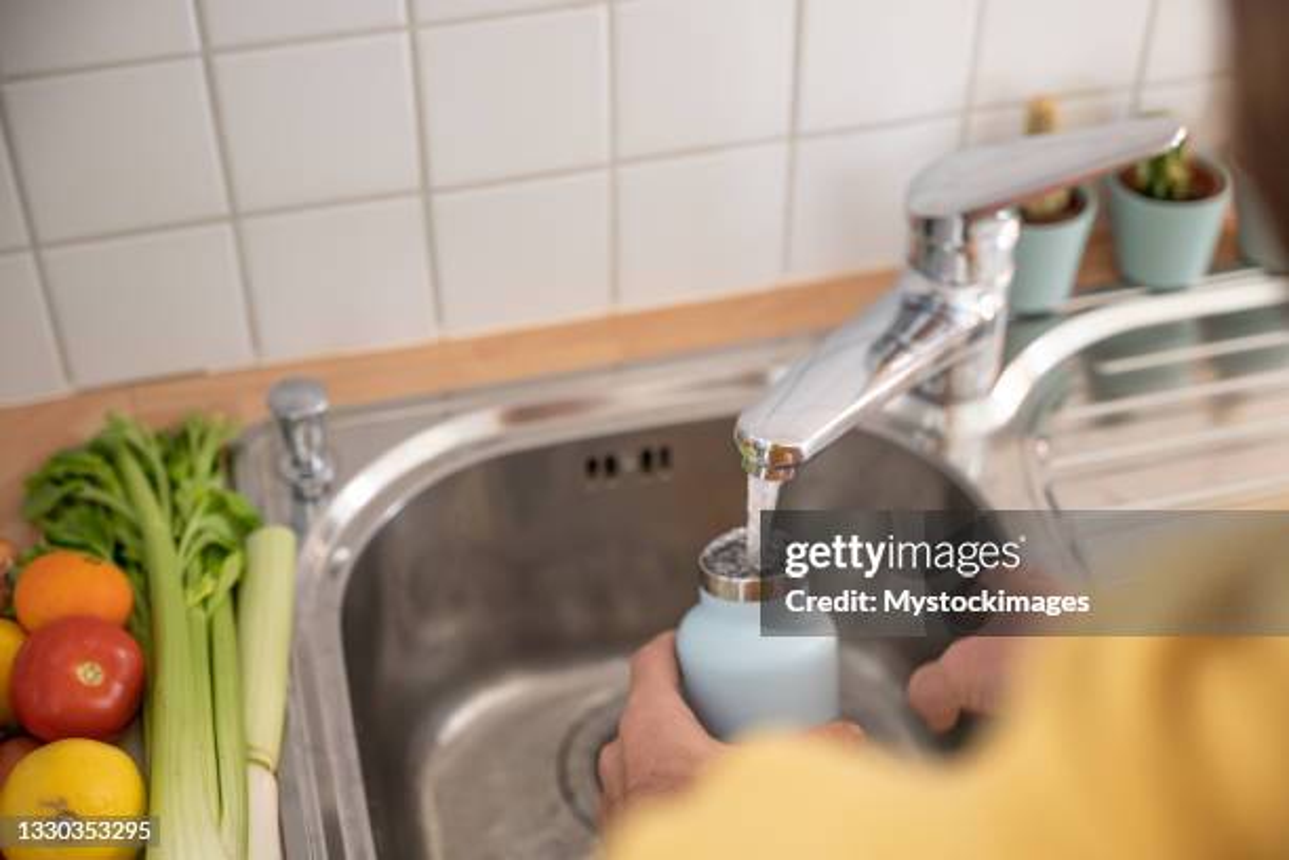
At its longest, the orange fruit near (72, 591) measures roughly 0.06 metres.
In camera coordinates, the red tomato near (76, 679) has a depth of 1.24 metres.
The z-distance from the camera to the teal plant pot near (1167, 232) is 1.54 metres.
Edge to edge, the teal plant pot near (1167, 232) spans 0.07 metres.
